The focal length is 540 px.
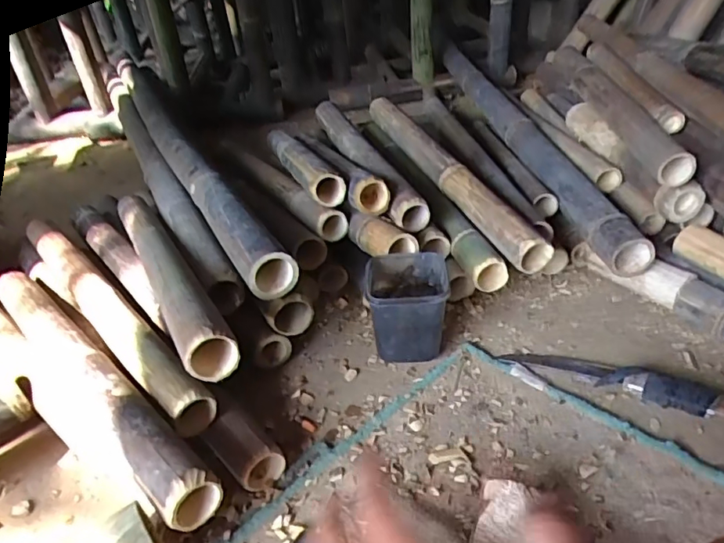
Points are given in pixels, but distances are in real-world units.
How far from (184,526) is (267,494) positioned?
120mm

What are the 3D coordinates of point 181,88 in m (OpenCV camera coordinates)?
(-0.547, -0.553, 1.631)

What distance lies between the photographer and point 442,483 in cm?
60.6

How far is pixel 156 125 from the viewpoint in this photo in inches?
48.40

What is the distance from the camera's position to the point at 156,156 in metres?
1.16

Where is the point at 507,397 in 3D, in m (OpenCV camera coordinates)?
(0.190, 0.165, 0.702)

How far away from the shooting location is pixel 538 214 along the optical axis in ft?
3.00

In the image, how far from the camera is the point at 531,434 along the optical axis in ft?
2.13

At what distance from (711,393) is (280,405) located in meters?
0.54

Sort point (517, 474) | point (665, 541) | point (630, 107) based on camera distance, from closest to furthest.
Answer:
point (665, 541), point (517, 474), point (630, 107)

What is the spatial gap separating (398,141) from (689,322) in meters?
0.64

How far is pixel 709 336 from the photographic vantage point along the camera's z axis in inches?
29.20

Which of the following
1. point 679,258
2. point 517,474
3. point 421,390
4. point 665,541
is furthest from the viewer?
point 679,258

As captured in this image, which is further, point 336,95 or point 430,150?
point 336,95

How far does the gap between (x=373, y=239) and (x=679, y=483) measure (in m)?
0.48

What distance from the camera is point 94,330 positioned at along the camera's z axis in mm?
790

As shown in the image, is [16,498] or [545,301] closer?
[16,498]

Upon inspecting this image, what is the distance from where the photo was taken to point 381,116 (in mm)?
1195

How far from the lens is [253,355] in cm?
78.2

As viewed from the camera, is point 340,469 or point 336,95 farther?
point 336,95

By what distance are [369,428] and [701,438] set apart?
0.39 m

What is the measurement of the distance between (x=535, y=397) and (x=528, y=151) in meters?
0.53

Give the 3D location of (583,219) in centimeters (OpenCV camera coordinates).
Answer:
(34.8, -8.2, 84.7)
